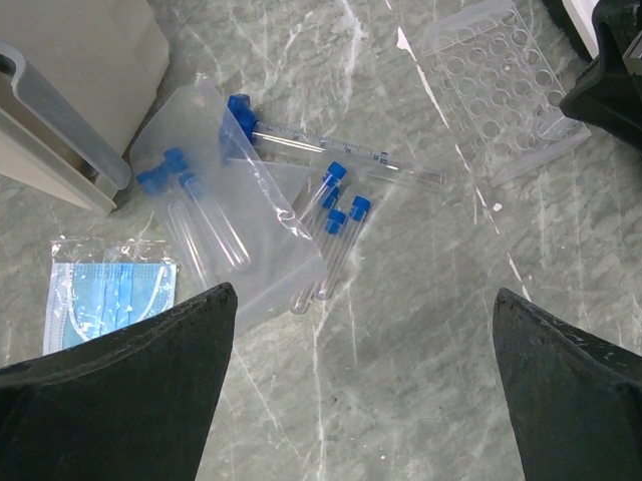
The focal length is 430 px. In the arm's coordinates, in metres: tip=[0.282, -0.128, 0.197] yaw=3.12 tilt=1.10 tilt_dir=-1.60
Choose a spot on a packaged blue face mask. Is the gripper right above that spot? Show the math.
Packaged blue face mask: pixel (106, 296)
Where the gripper would land: (367, 317)
Offset right in the image ≈ -0.199 m
Offset up in the image ≈ 0.013 m
Image right, in the arm's axes = (cos(yaw), sin(yaw)) = (cos(3.12), sin(3.12)) = (-1.000, 0.022)
Image up, in the arm's axes = (-sin(yaw), cos(yaw)) = (-0.022, -1.000)
Move = offset right × image right + offset up × image up = -0.199 × (-1.000, 0.022) + 0.013 × (-0.022, -1.000) = (0.199, -0.017) m
Goal = tip + move = (0.282, -0.128) + (0.199, -0.017) = (0.481, -0.145) m
Length of the move = √(0.199² + (-0.017)²) = 0.200 m
Lined up (within 0.02 m)? 0.200 ≥ 0.02, so no
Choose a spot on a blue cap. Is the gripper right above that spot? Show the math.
Blue cap: pixel (360, 205)
Where the gripper would land: (367, 317)
Offset right in the image ≈ -0.007 m
Offset up in the image ≈ 0.084 m
Image right, in the arm's axes = (cos(yaw), sin(yaw)) = (cos(3.12), sin(3.12)) = (-1.000, 0.022)
Image up, in the arm's axes = (-sin(yaw), cos(yaw)) = (-0.022, -1.000)
Move = offset right × image right + offset up × image up = -0.007 × (-1.000, 0.022) + 0.084 × (-0.022, -1.000) = (0.005, -0.084) m
Goal = tip + move = (0.282, -0.128) + (0.005, -0.084) = (0.287, -0.212) m
Length of the move = √(0.005² + (-0.084)²) = 0.084 m
Lined up (within 0.02 m)? 0.084 ≥ 0.02, so no
